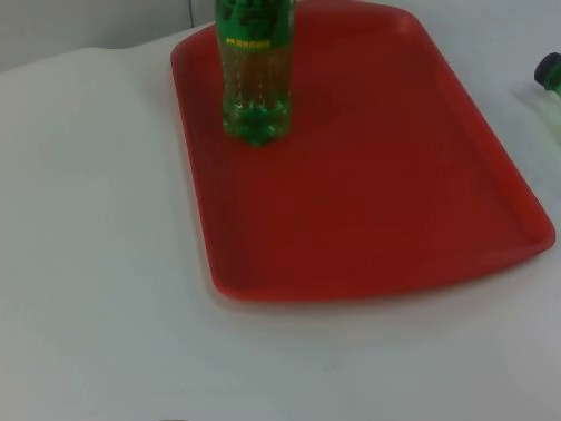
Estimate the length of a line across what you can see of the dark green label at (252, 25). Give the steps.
Actual size ≈ 5.8 cm
Edges: (217, 25), (292, 25)
Size in the image = 292 − 217 = 75 px
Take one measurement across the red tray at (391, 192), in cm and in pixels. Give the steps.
Actual size ≈ 25.7 cm
Edges: (194, 177), (485, 122)
Size in the image = √((485 − 194)² + (177 − 122)²) = 296 px
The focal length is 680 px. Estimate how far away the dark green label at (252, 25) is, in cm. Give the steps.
Distance from the camera = focal length × actual size ÷ size in the image = 680 × 5.8 ÷ 75 = 52.6 cm
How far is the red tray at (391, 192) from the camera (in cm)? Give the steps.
Distance from the camera = focal length × actual size ÷ size in the image = 680 × 25.7 ÷ 296 = 59.0 cm
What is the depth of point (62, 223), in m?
0.569
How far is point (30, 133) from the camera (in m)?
0.652
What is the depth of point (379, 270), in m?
0.509
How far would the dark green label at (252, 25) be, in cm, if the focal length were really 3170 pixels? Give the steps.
Distance from the camera = focal length × actual size ÷ size in the image = 3170 × 5.8 ÷ 75 = 245.1 cm
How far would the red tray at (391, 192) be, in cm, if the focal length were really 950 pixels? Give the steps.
Distance from the camera = focal length × actual size ÷ size in the image = 950 × 25.7 ÷ 296 = 82.5 cm
